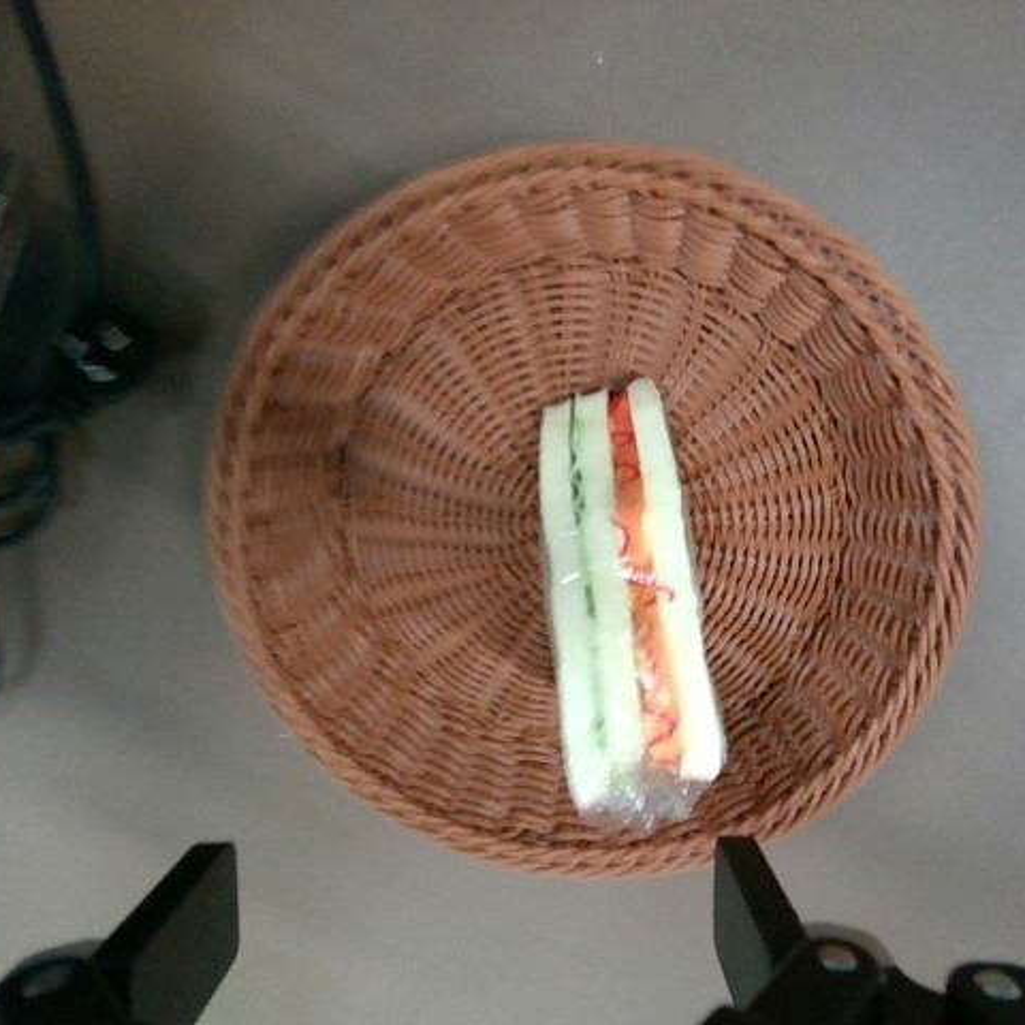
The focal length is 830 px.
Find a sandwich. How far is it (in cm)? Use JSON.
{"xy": [628, 605], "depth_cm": 27.5}
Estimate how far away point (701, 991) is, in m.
0.441
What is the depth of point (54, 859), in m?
0.442
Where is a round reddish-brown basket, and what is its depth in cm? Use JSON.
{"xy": [334, 428], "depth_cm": 34.1}
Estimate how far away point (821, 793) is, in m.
0.335
